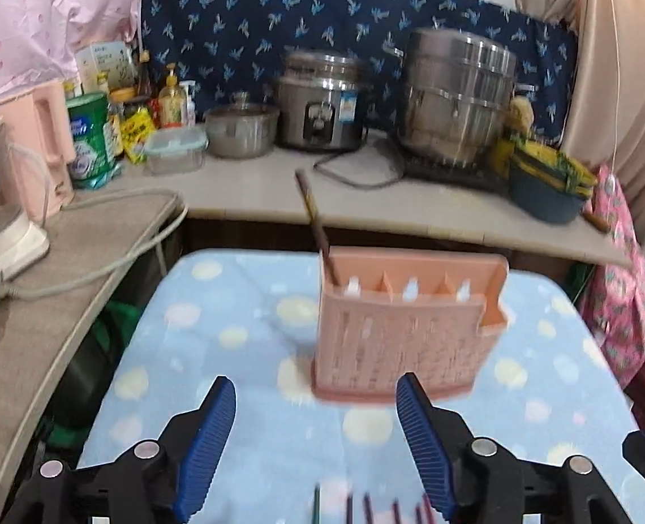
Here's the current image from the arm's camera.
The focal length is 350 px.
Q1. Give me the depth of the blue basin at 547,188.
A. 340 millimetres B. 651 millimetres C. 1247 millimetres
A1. B

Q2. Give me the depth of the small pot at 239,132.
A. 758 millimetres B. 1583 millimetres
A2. A

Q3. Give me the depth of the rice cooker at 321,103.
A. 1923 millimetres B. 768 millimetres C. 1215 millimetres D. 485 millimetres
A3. B

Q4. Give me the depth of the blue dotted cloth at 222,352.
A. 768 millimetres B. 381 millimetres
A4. B

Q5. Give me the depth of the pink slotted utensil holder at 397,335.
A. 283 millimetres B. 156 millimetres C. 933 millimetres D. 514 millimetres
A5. A

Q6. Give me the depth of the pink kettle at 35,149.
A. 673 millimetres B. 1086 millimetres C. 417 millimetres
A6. C

